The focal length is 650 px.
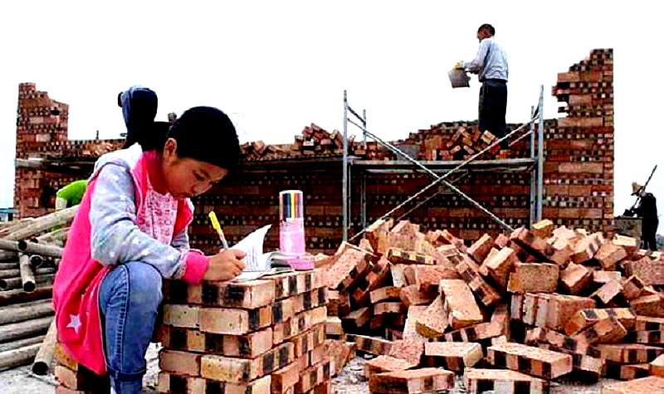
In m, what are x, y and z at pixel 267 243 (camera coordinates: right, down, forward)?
(-0.87, 0.63, 8.80)

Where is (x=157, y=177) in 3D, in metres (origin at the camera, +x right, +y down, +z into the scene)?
(-0.60, -0.07, 2.26)

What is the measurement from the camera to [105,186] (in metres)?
2.13

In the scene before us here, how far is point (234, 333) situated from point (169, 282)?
301 mm

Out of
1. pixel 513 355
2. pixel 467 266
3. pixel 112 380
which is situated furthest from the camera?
pixel 467 266

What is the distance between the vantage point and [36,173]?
10992 millimetres

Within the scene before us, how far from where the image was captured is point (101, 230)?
2.05 m

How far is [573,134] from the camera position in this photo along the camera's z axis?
7828 mm

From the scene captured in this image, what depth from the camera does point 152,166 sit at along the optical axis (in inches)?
88.4

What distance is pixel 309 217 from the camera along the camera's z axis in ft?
28.1

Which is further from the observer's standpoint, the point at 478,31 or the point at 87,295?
the point at 478,31

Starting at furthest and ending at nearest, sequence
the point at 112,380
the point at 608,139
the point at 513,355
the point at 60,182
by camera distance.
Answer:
1. the point at 60,182
2. the point at 608,139
3. the point at 513,355
4. the point at 112,380

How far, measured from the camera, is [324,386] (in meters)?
2.94

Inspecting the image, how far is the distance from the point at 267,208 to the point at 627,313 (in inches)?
211

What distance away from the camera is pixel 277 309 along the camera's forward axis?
2.41m

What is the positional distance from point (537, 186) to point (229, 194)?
13.3ft

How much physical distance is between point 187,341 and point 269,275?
38 centimetres

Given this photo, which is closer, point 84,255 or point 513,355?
point 84,255

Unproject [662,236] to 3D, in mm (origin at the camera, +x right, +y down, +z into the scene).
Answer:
(8358, 1007, 16500)

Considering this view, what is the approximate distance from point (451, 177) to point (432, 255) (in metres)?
2.70

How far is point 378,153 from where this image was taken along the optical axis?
826 cm

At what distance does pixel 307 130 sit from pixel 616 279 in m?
4.50

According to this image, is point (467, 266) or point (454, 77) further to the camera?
point (454, 77)
